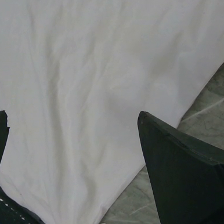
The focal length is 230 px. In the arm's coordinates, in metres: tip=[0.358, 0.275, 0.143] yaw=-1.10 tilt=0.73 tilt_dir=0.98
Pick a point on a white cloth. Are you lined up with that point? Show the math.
White cloth: pixel (76, 37)
Spot straight below the gripper: (121, 79)
Gap right in the picture ~ -0.054 m
Gap up in the picture ~ 0.046 m
Picture right, in the arm's axes = (cos(yaw), sin(yaw)) = (cos(-1.10), sin(-1.10)) = (0.454, -0.891)
Picture up, in the arm's axes = (-sin(yaw), cos(yaw)) = (0.891, 0.454)
Move = gap right * picture right + gap up * picture up = -0.054 * (0.454, -0.891) + 0.046 * (0.891, 0.454) = (0.016, 0.069) m
Target = tip + move = (0.358, 0.275) + (0.016, 0.069) = (0.374, 0.344) m
Distance to move = sqrt(0.016**2 + 0.069**2) = 0.071 m
Lined up (within 0.02 m)? 0.071 >= 0.02, so no
